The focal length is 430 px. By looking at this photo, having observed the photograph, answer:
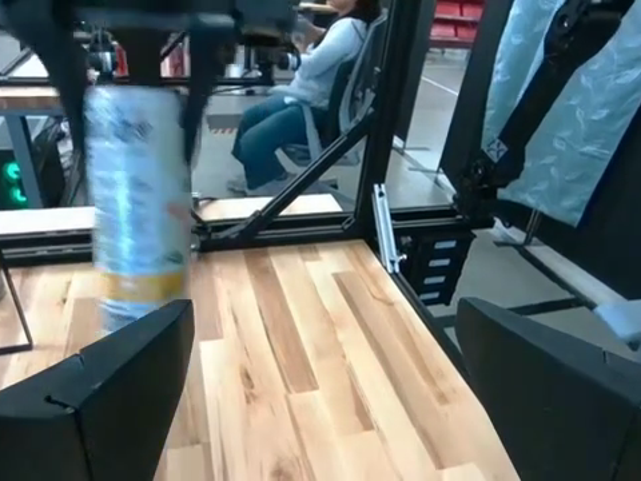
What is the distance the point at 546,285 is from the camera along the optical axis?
7.513 feet

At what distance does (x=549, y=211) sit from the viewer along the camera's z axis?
2.379 meters

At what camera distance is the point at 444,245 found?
876 mm

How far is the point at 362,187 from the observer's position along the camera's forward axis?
29.98 inches

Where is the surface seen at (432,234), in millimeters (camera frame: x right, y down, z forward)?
(215, -11, 856)

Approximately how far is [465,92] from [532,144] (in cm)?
69.7

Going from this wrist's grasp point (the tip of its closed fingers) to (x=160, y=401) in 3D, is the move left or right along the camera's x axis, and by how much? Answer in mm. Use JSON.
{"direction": "left", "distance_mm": 34}

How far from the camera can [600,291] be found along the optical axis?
7.269 feet

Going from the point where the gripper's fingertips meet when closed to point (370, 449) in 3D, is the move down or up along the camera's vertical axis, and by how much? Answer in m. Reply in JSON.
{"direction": "down", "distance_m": 0.200}

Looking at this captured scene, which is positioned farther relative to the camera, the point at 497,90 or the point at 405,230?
the point at 497,90

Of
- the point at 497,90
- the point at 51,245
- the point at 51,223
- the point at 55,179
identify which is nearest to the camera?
the point at 51,245

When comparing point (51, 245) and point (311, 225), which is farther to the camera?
point (311, 225)

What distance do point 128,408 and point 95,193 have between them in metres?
0.200

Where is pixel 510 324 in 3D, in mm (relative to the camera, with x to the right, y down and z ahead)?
(38, 17, 90)

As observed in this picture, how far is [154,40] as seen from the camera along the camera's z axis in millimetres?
255

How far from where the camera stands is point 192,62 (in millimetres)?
238

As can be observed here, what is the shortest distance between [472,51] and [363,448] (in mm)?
2800

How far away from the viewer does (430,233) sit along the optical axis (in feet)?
2.802

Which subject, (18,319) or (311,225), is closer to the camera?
(18,319)

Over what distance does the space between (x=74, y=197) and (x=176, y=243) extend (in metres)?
2.379

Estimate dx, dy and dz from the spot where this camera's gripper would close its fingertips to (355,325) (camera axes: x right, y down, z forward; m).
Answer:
(0.047, 0.100, 0.507)

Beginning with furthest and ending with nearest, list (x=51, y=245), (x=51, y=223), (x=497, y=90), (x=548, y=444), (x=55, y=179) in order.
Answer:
1. (x=497, y=90)
2. (x=55, y=179)
3. (x=51, y=223)
4. (x=51, y=245)
5. (x=548, y=444)

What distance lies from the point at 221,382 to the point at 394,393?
0.207 meters

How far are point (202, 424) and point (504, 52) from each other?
7.890ft

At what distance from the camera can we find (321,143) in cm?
212.2

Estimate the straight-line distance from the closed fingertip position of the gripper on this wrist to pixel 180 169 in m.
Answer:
0.179

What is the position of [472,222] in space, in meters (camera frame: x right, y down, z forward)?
(0.301, -0.036, 0.885)
